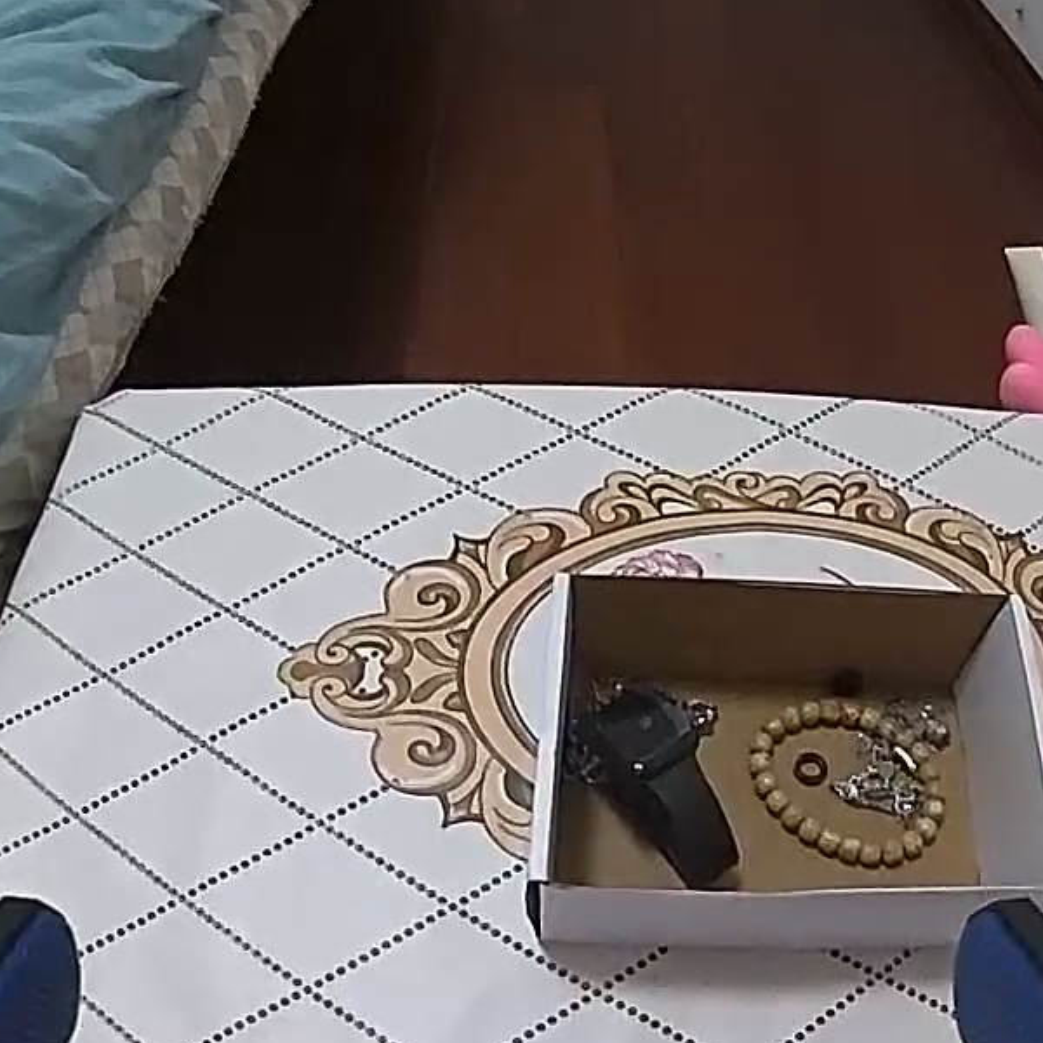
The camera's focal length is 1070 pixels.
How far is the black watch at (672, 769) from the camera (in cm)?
39.2
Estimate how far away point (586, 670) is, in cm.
43.9
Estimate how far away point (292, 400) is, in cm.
54.9
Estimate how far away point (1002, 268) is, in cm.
130.4
